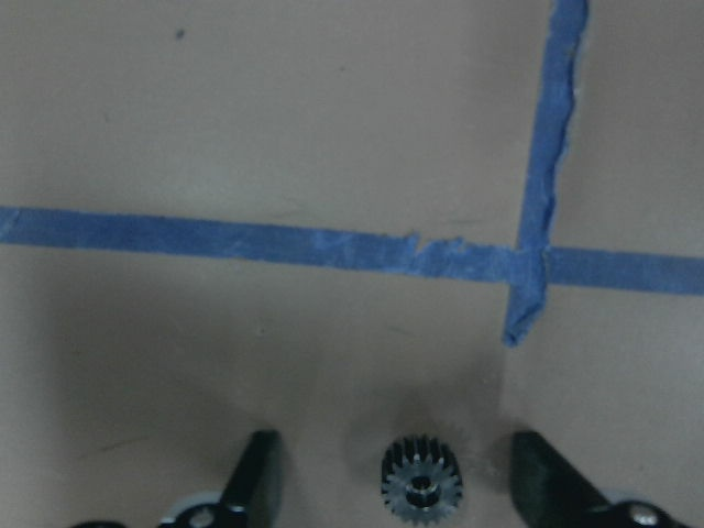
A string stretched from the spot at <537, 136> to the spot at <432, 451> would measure 0.088 m.
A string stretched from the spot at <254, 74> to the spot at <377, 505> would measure 0.124 m.
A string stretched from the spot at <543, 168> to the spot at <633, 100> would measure 0.026 m.
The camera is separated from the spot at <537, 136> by 0.127 m.
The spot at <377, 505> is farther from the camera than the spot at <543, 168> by 0.020 m.
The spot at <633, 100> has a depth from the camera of 0.125 m.
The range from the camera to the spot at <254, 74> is 0.126 m.
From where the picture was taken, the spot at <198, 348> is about 0.140 m away.
